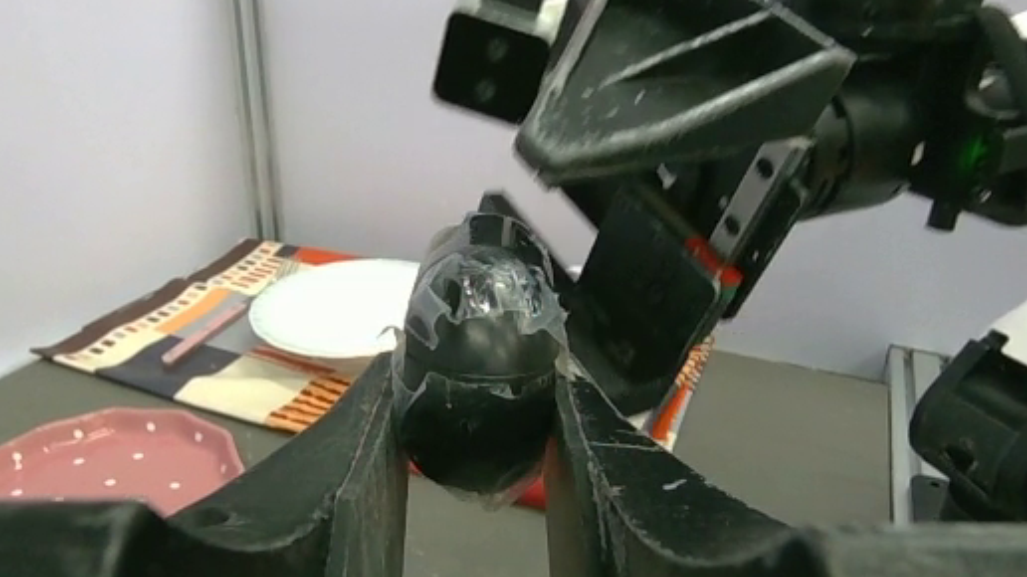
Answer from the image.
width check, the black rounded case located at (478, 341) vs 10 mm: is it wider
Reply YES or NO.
YES

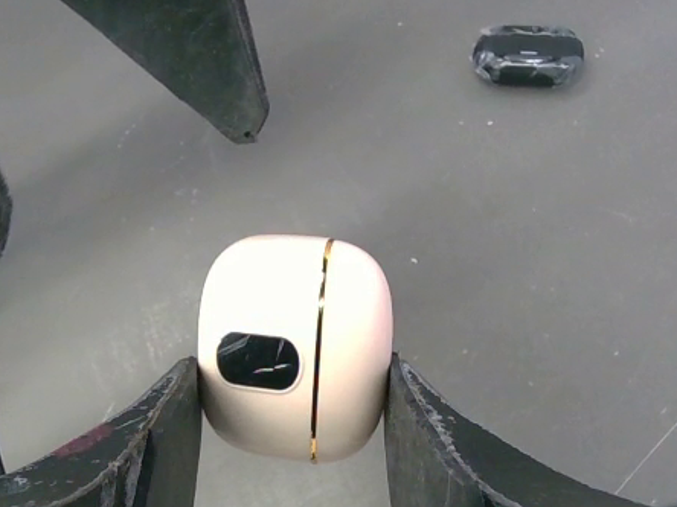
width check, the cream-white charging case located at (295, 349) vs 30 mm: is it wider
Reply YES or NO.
YES

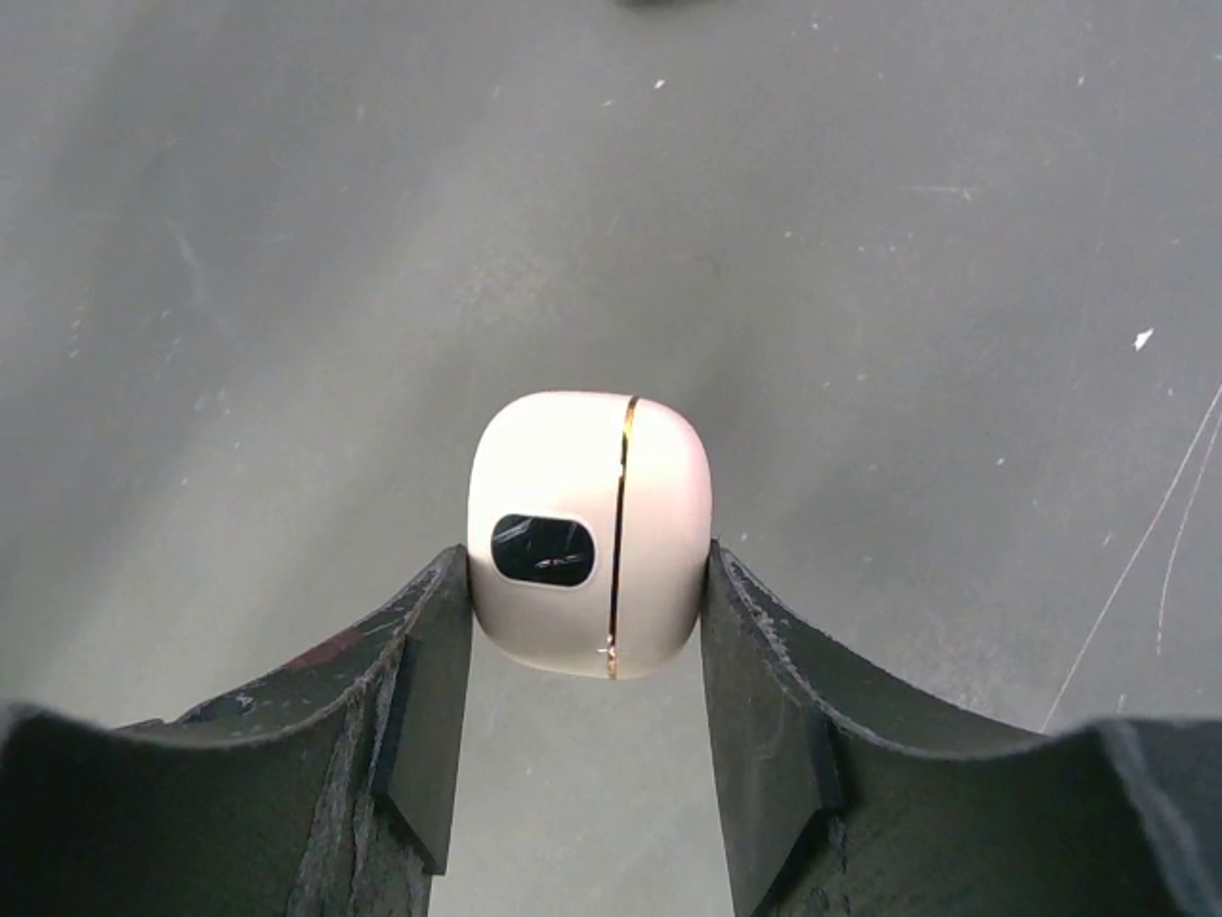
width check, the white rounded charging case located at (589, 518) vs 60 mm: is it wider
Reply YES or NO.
NO

